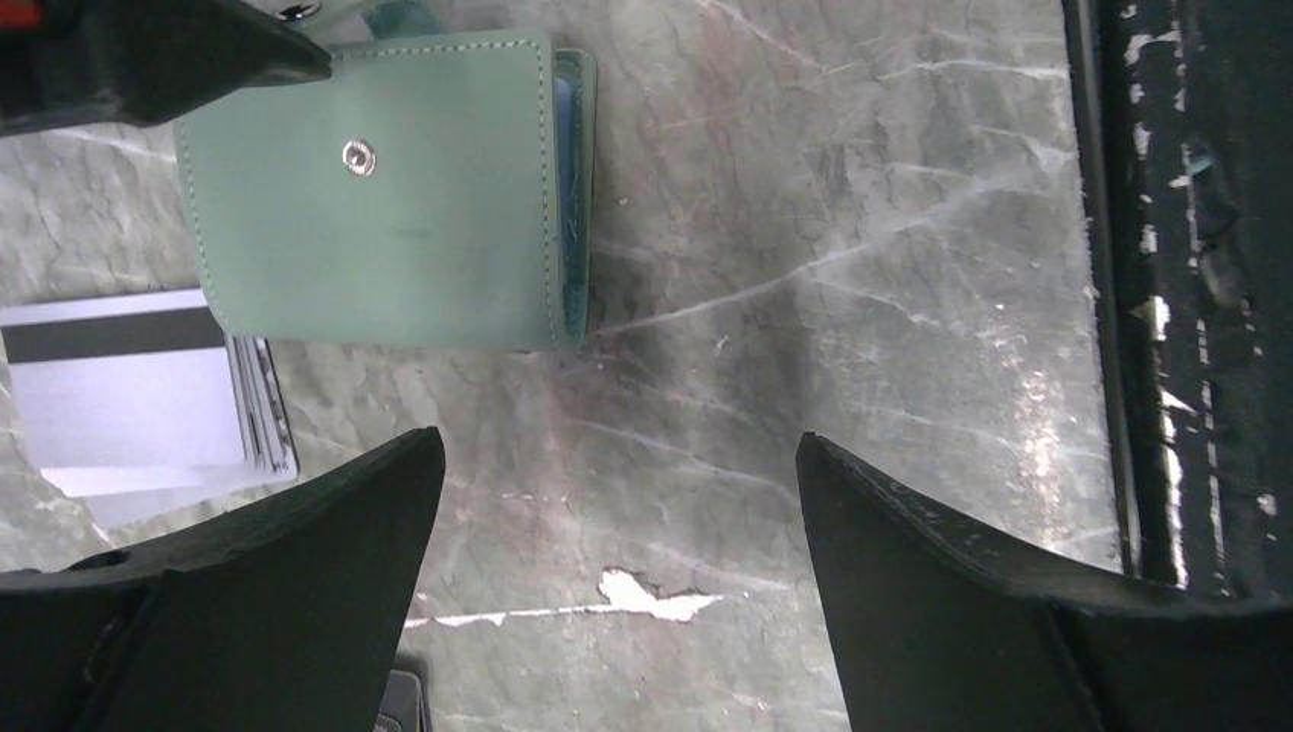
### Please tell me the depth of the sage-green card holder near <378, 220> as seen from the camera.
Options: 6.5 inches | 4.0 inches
6.5 inches

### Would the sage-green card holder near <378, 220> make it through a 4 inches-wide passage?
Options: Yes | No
Yes

